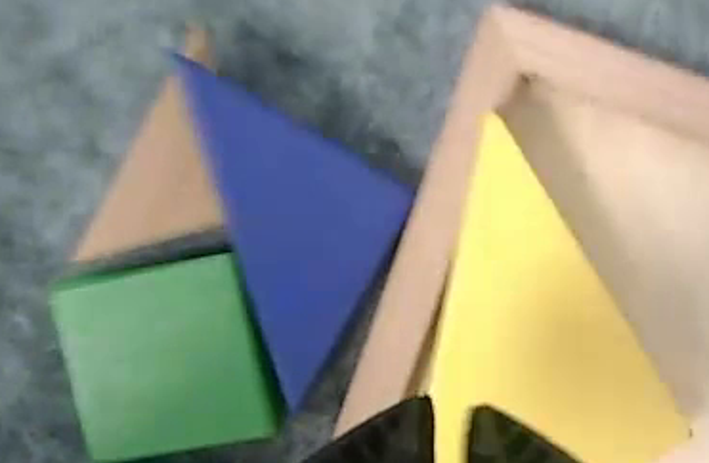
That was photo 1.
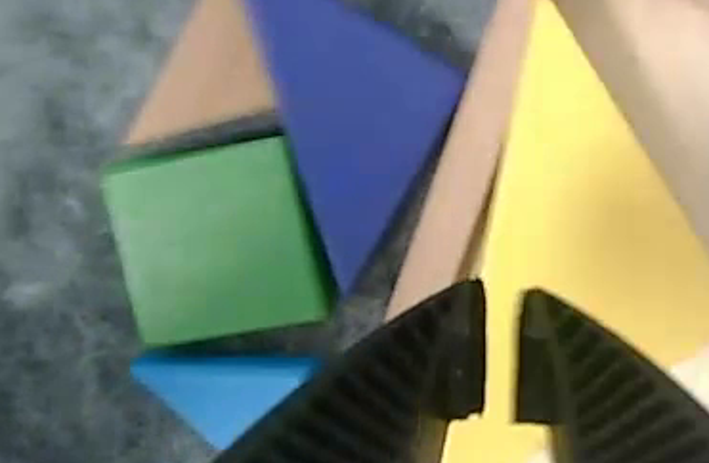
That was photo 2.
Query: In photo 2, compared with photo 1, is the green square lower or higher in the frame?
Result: higher
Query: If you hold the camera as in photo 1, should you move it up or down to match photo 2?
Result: down
